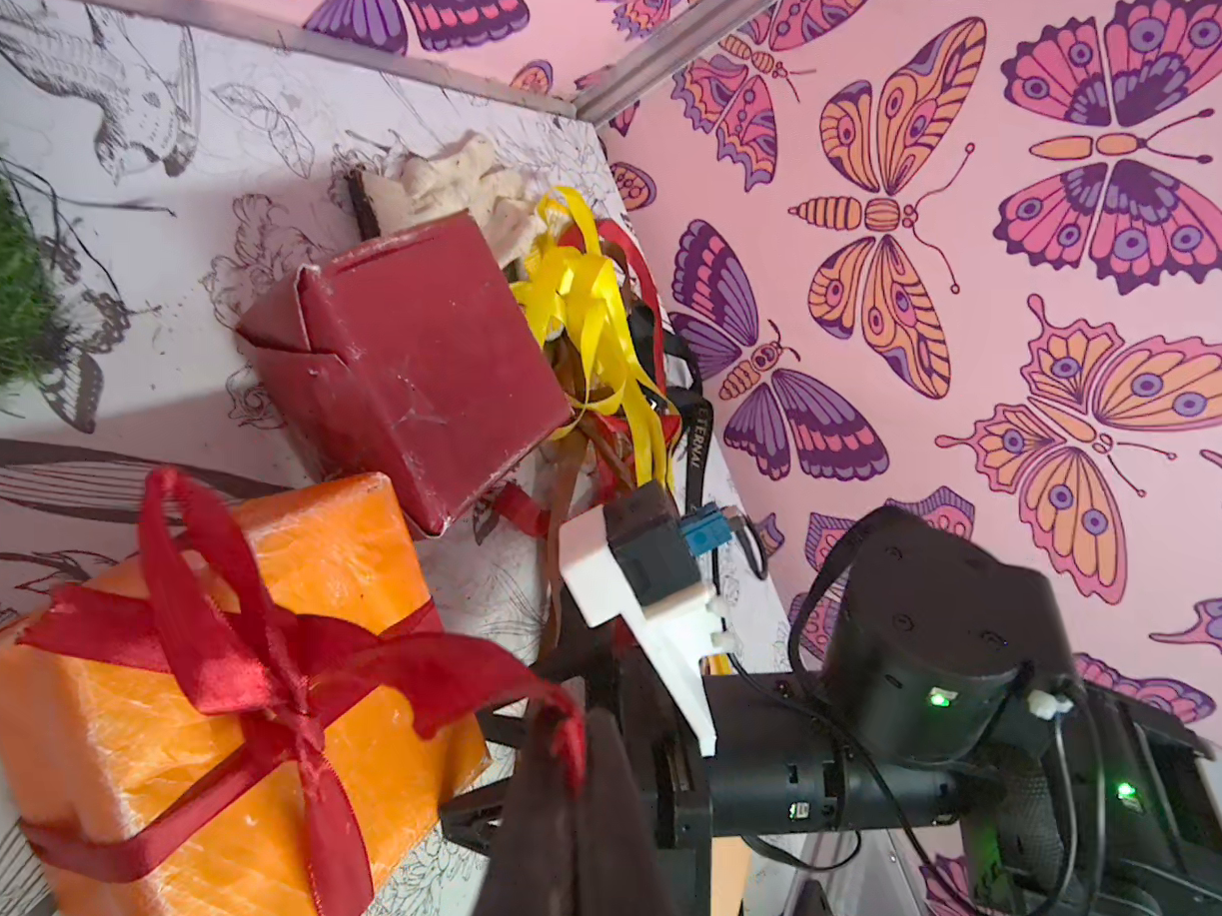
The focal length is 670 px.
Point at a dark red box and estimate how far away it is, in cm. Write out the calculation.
Pixel: (405, 372)
Edge pixels: (343, 253), (473, 503)
Apparent size = √((473 - 343)² + (503 - 253)²) = 282 px
Actual size ≈ 13.0 cm
Distance from the camera = focal length · actual size / apparent size = 670 · 13.0 / 282 = 30.9 cm
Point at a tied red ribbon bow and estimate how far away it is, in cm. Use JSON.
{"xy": [259, 663], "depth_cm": 20.0}
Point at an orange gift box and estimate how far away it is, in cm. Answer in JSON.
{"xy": [105, 742], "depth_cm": 18.9}
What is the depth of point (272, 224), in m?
0.391
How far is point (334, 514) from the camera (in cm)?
26.6
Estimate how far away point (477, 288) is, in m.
0.388
